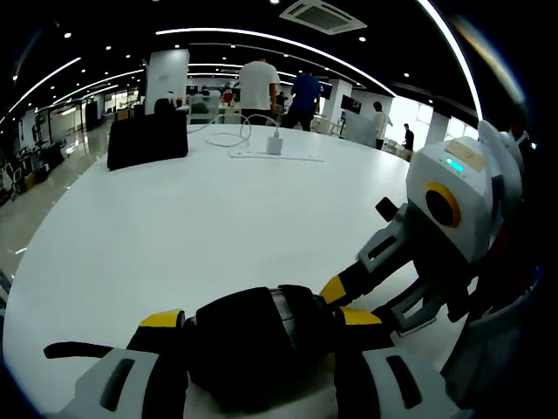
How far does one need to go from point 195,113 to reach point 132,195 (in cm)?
280.4

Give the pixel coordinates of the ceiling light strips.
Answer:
(261, 35)

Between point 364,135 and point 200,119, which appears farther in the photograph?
point 200,119

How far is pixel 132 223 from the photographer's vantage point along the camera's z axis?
0.679 feet

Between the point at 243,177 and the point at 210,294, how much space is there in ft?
0.836

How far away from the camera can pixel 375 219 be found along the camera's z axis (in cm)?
31.0

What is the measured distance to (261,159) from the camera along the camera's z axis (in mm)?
466

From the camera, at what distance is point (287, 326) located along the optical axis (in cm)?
6.6

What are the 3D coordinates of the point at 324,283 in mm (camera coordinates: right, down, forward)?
(59, 68, 186)

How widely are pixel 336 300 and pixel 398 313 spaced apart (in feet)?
0.178

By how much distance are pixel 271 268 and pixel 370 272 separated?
102 millimetres

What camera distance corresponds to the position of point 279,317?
6.8 cm

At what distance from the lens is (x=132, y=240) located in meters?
0.185

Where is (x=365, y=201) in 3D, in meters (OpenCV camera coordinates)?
(0.211, -0.042, 0.367)

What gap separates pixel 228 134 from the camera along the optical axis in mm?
657

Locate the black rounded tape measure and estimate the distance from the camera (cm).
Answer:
(261, 336), 6.2 cm

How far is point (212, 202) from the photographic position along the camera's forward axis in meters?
0.273

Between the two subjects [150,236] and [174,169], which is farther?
[174,169]
